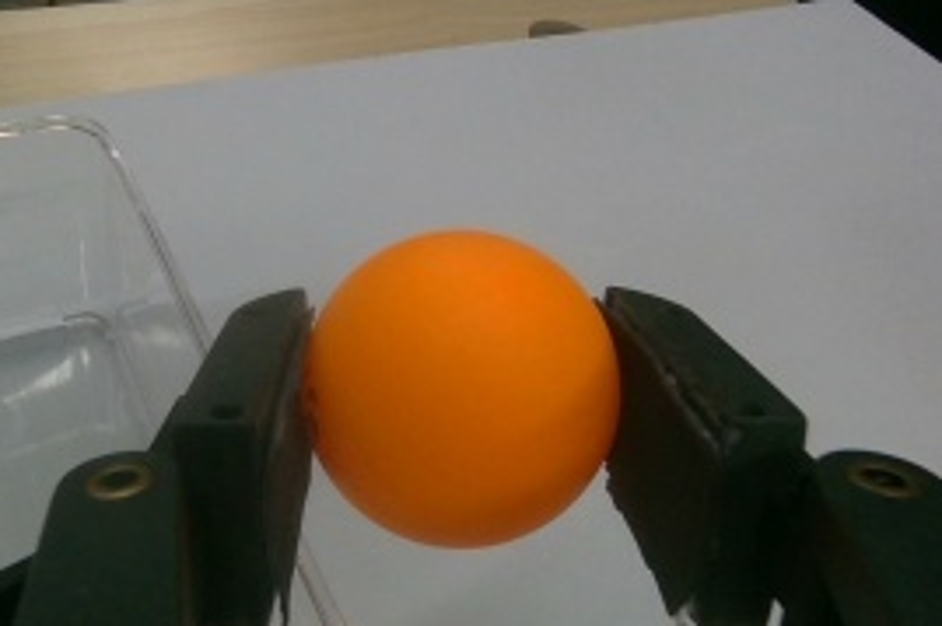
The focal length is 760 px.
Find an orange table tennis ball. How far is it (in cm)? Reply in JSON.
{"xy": [460, 372], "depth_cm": 7.3}
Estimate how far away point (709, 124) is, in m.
0.40
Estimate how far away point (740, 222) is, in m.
0.35
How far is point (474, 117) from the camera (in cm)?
35.6
